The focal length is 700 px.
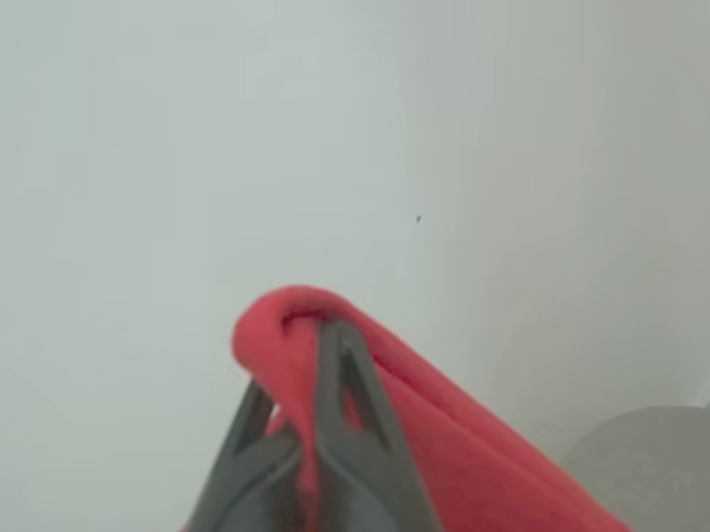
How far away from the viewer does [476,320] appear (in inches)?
26.90

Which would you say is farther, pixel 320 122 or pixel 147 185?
pixel 320 122

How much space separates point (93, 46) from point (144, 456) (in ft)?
0.87

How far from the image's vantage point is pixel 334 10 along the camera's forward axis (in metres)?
0.56

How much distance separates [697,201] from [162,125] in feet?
2.64

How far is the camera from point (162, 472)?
458 millimetres

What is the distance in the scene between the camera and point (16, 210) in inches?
15.66

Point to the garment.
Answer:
(532, 525)

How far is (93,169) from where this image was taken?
1.410 ft

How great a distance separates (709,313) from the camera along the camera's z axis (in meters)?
1.03

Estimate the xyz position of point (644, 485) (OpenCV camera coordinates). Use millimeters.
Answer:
(214, 163, 517)

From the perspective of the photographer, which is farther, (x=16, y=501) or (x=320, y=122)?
(x=320, y=122)

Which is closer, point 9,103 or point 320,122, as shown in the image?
point 9,103

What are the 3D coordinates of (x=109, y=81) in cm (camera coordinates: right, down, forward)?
(-15.5, -11.6, 43.7)

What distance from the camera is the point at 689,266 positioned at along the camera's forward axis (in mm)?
983

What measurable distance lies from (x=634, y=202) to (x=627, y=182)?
2.9 cm

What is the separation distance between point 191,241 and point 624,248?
1.924 feet

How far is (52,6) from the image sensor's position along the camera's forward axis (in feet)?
1.35
